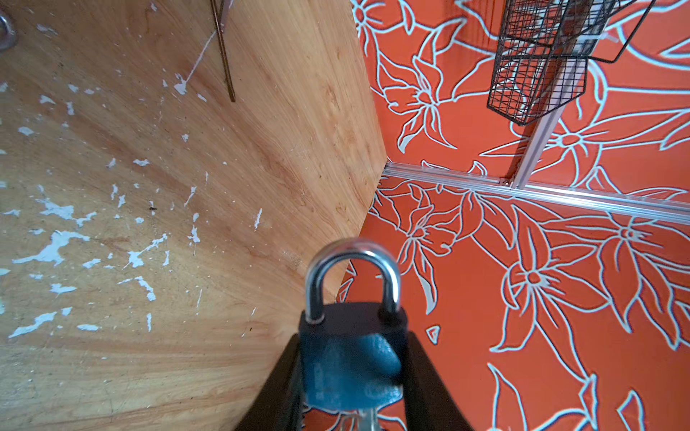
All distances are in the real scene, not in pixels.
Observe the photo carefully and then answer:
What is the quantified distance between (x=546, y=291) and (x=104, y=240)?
798 millimetres

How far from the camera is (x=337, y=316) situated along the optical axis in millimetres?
87

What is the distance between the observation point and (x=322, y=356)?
8.1 centimetres

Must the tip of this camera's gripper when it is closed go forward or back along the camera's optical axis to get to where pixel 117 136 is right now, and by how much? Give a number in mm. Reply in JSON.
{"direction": "forward", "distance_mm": 106}

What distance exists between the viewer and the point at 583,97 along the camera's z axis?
46.6cm

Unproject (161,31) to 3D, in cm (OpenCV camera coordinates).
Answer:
(-16.8, -14.5, 21.3)

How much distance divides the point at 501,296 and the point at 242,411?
60.4cm

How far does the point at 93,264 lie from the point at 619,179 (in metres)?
0.946

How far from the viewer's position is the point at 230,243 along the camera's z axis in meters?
0.320

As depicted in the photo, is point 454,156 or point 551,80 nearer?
point 551,80

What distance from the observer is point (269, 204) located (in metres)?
0.370

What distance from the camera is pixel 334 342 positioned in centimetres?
8.0

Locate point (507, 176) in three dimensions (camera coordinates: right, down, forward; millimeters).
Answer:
(461, -85, 712)

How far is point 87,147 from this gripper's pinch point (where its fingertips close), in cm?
24.1

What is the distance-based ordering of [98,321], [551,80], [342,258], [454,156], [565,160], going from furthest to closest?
1. [454,156]
2. [565,160]
3. [551,80]
4. [98,321]
5. [342,258]

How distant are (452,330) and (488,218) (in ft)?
1.036

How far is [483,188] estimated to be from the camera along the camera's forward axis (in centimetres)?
74.9

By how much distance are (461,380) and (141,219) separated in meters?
0.665

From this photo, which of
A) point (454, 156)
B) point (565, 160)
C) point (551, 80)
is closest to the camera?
point (551, 80)

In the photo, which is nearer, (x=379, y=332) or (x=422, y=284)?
(x=379, y=332)

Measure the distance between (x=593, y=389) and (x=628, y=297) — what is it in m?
0.209

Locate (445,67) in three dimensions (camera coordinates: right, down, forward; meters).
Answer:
(0.204, -0.284, 0.525)

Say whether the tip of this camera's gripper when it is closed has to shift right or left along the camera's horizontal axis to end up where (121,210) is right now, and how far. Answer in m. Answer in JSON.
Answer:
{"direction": "left", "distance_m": 0.200}

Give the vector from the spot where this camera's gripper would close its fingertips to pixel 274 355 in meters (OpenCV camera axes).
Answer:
(-0.140, 0.205, 0.353)

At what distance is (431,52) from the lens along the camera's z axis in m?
0.511

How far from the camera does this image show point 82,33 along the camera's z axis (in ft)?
0.569
